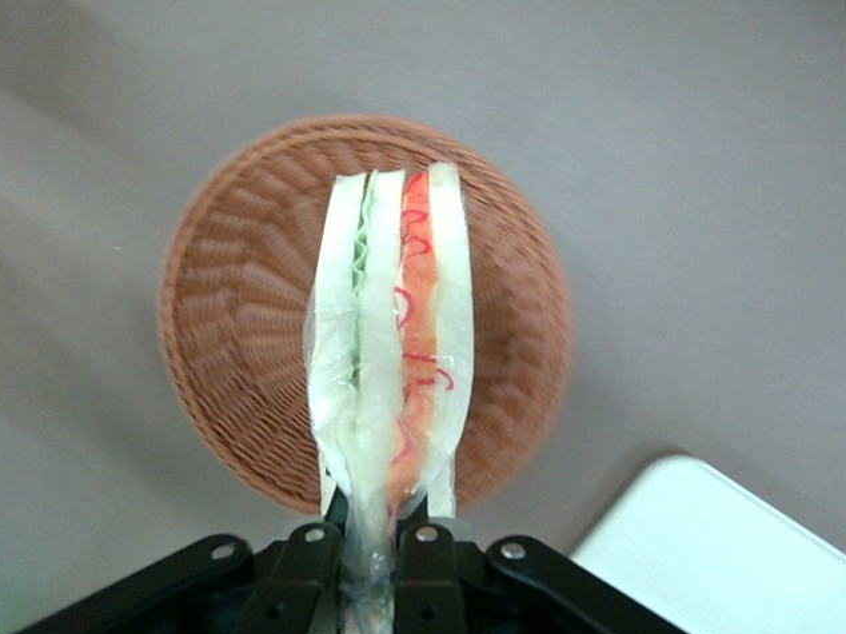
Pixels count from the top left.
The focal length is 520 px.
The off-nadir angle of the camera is 13°.
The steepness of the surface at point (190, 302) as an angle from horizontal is 60°.
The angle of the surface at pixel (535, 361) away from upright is 32°.
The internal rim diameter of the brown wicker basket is 27 centimetres.
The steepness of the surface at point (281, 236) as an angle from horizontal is 6°.
